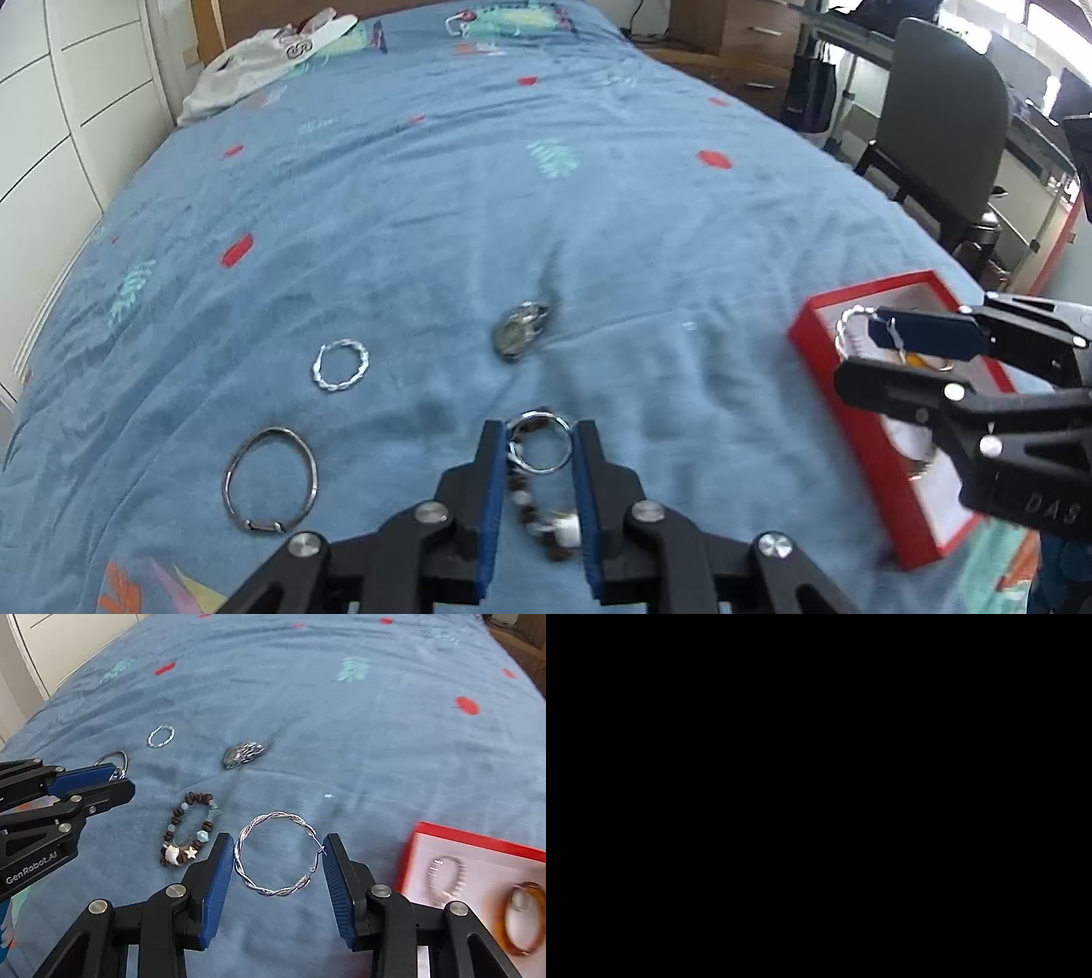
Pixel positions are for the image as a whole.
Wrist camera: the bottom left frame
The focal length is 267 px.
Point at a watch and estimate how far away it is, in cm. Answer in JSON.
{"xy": [244, 754], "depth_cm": 29.5}
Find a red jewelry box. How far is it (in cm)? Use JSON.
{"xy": [488, 845], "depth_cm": 17.2}
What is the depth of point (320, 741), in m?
0.301
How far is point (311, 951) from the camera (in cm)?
16.3
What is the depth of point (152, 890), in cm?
20.7
